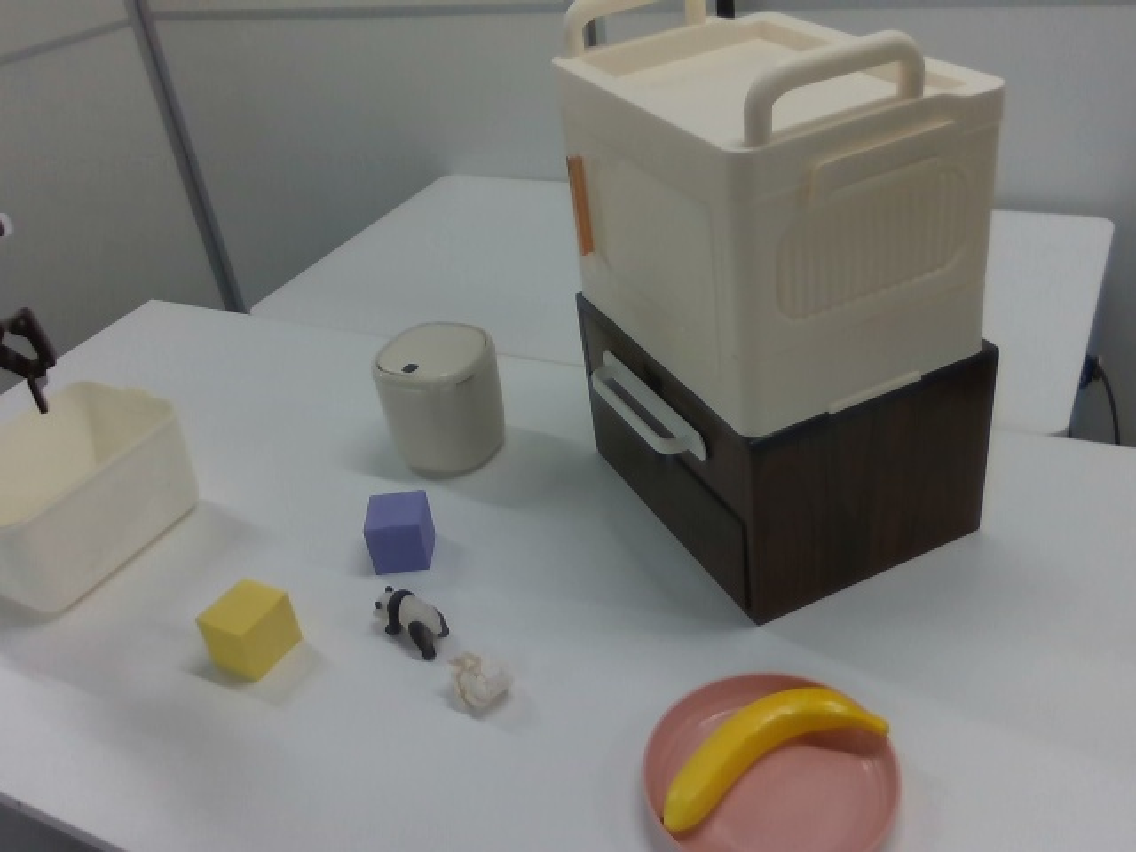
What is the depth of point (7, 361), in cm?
105.2
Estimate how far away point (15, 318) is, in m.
1.051
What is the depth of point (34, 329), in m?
1.057
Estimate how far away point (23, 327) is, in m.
1.050
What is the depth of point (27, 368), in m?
1.066
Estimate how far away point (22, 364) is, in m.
1.063
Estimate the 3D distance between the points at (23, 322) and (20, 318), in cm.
0.5
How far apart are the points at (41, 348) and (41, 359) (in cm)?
1.1
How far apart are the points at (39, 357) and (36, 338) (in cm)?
2.0
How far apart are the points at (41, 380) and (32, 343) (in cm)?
4.2
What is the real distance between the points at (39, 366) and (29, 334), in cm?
3.6
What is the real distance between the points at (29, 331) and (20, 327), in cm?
0.8
